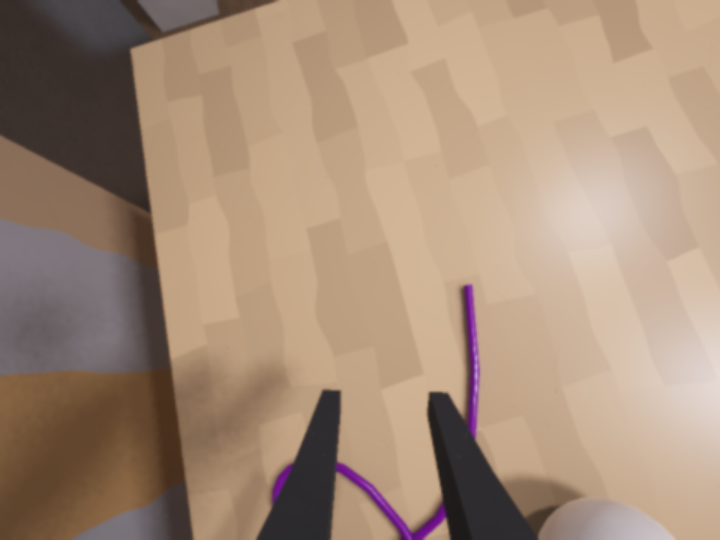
Taking depth into account, point [443, 89] and point [423, 339] are 17.3 centimetres apart.
From where the picture was taken, point [669, 252] is about 23.0 centimetres away.
The Euclidean distance from point [669, 252] to point [57, 425] measures 50.0 centimetres.
The depth of point [701, 438] is 20.7 centimetres.
